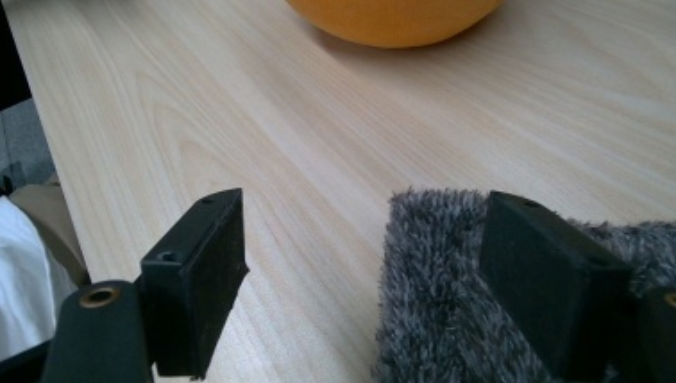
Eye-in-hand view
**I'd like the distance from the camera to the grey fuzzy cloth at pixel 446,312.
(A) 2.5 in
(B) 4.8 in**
(B)

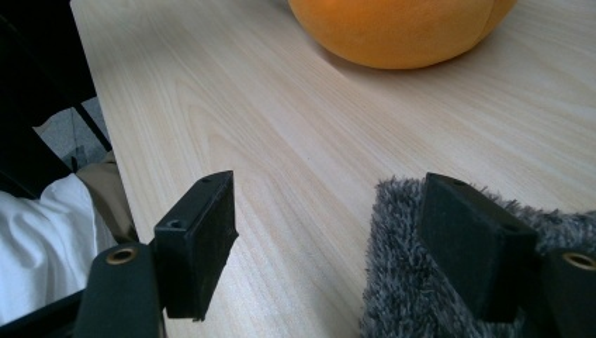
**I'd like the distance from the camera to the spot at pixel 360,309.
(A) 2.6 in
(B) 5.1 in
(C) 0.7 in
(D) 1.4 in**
(B)

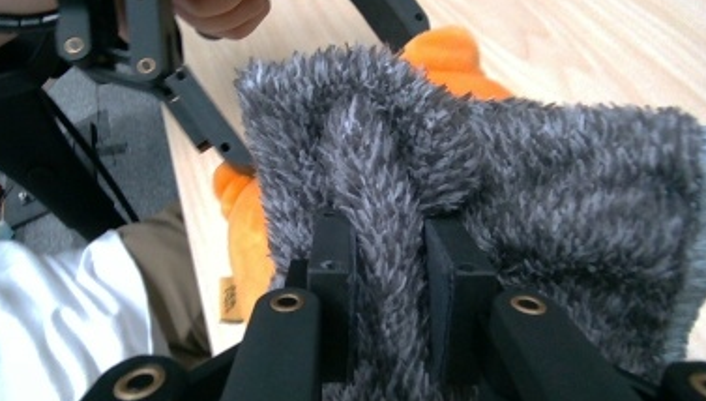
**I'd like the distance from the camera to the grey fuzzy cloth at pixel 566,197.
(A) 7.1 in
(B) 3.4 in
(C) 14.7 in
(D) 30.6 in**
(B)

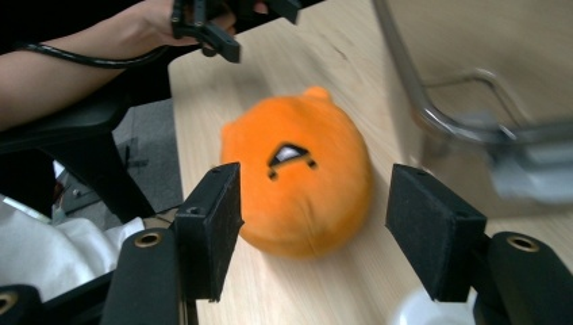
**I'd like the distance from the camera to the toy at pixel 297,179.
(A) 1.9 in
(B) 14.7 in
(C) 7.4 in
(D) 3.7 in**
(C)

